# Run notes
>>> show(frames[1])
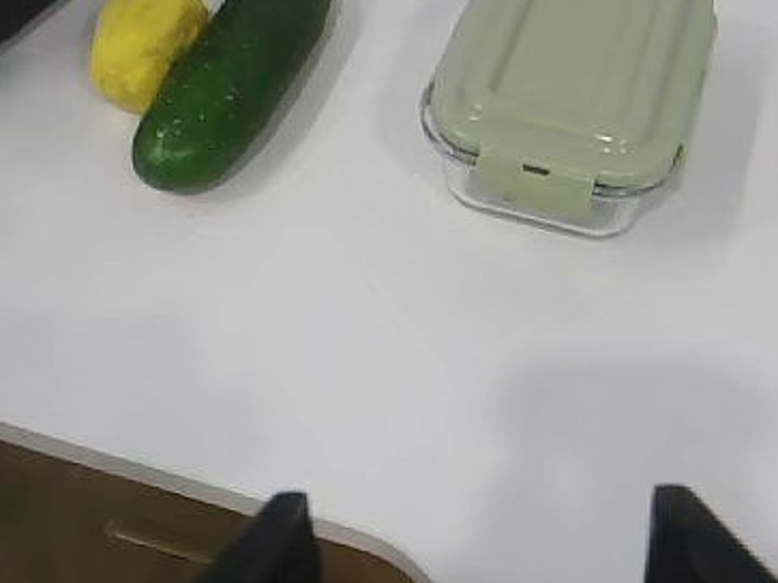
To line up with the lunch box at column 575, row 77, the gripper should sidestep right.
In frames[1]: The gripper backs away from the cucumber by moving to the right.
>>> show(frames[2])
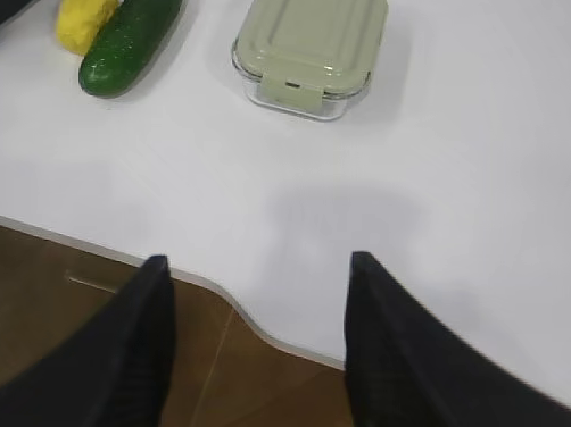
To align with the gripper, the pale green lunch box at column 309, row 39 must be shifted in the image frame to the left.
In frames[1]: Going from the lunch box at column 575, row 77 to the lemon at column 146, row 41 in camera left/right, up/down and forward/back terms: 18.3 cm left, 2.1 cm up and 2.1 cm forward.
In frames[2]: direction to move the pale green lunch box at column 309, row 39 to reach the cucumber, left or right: left
